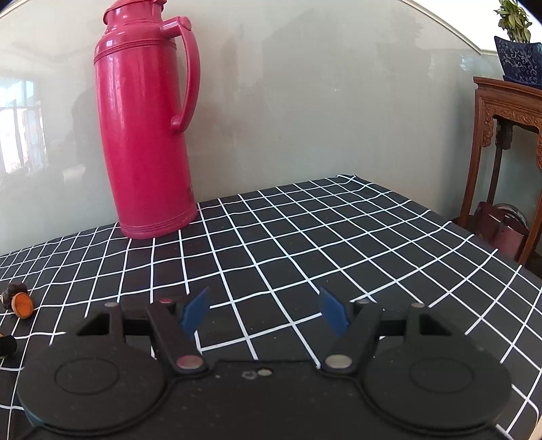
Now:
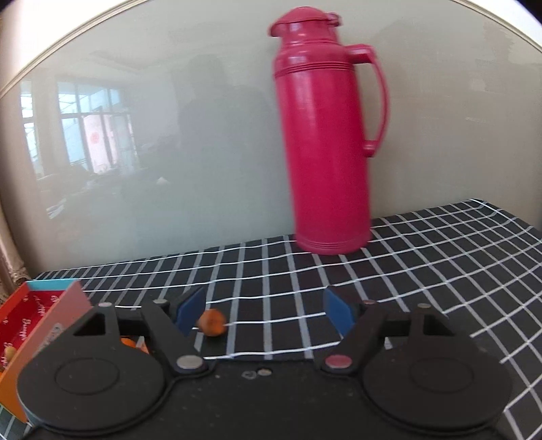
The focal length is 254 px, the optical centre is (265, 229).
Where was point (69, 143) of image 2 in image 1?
out of view
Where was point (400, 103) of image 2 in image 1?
[245, 76]
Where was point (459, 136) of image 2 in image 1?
[321, 109]
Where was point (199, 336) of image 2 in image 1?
[17, 319]
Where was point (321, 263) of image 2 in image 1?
[130, 247]
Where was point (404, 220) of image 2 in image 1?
[241, 199]
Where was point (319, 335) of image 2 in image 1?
hidden
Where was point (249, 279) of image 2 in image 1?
[68, 266]
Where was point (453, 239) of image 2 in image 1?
[293, 216]
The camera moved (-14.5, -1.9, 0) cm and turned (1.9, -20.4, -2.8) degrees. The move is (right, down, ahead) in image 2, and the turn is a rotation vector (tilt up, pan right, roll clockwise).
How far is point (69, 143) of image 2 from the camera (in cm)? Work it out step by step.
In image 1: out of view, so can't triangulate
Depth ~ 40.6 cm
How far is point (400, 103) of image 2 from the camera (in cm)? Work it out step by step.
In image 1: (245, 76)
Lens distortion: too large to triangulate
Depth ~ 40.1 cm
